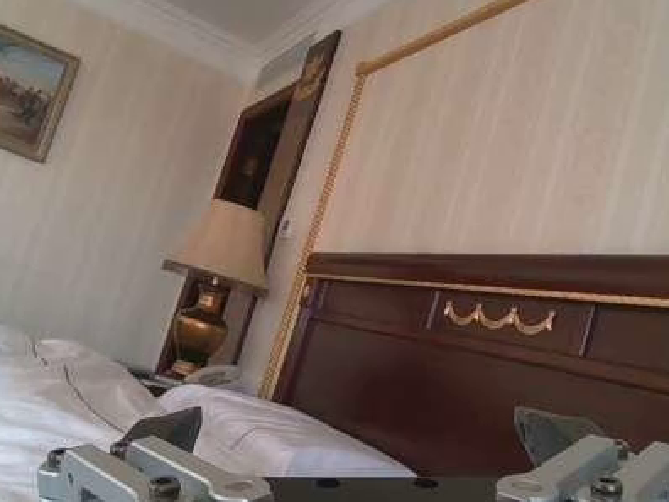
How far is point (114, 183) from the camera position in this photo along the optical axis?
372.6 centimetres

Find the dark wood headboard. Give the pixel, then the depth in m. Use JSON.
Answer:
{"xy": [607, 367], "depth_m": 1.182}

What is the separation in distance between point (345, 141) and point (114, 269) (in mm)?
1792

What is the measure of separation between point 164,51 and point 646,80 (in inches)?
120.86

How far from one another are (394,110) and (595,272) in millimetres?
1243

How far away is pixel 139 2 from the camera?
378.3 cm

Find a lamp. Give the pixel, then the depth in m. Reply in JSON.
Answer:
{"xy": [220, 266], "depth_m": 2.523}

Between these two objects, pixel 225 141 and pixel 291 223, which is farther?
pixel 225 141

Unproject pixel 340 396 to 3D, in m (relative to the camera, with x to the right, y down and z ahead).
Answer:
(0.016, 0.424, 1.924)

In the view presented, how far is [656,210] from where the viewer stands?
4.122ft

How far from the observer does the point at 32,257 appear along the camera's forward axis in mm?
3532

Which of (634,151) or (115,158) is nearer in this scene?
(634,151)

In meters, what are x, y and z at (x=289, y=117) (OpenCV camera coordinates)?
(-0.217, -0.642, 3.206)

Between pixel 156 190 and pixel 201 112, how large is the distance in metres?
0.55

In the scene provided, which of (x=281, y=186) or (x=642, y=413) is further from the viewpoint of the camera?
(x=281, y=186)

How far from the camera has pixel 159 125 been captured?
12.611ft

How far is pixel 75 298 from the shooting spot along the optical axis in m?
3.63

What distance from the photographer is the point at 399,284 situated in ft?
5.99

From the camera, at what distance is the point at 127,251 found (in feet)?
12.34

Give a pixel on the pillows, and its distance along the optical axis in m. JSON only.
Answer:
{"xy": [271, 441], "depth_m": 1.389}
